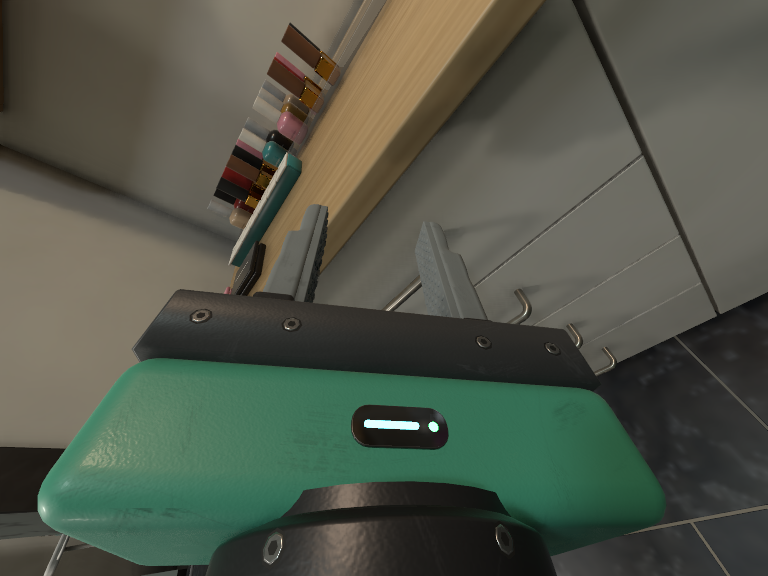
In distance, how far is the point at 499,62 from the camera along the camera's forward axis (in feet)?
0.62

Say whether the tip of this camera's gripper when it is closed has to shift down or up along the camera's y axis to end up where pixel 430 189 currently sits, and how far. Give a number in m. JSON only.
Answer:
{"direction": "up", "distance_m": 0.052}

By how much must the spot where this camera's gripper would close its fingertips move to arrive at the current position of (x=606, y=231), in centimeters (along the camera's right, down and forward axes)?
(25.1, -3.0, 16.0)

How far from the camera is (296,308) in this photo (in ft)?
0.25

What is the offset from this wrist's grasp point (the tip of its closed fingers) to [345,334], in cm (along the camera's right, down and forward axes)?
(-0.4, 4.4, -8.9)

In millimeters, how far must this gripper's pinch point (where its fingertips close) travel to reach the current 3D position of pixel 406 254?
139

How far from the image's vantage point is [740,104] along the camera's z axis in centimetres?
23.9

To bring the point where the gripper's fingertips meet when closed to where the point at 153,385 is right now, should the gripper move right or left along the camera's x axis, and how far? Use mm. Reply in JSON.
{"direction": "left", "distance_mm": 37}

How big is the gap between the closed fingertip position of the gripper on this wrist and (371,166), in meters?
0.07

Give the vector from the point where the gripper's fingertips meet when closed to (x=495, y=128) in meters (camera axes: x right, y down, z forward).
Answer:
(0.090, -0.088, 0.059)

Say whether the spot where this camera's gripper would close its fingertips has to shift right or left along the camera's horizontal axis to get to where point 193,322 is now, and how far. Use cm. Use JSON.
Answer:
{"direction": "left", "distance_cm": 3.8}

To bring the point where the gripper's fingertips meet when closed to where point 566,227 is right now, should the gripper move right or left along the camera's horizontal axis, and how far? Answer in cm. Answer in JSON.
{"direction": "right", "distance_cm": 19.8}

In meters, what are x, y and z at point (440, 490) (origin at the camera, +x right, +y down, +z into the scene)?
(0.009, 0.032, 0.046)

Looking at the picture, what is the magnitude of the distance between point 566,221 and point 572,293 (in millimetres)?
143

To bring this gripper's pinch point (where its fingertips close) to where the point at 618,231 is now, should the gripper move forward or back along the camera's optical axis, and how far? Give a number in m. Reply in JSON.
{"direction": "forward", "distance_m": 0.163}

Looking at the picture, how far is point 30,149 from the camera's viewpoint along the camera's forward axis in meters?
0.54

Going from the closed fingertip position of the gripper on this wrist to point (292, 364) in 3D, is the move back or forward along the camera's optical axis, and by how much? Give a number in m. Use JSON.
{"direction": "back", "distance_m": 0.097}

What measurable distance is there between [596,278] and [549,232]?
136 mm

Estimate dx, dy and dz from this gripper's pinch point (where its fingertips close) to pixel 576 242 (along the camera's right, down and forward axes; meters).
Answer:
(0.221, -0.019, 0.165)

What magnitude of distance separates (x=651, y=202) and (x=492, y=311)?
201mm
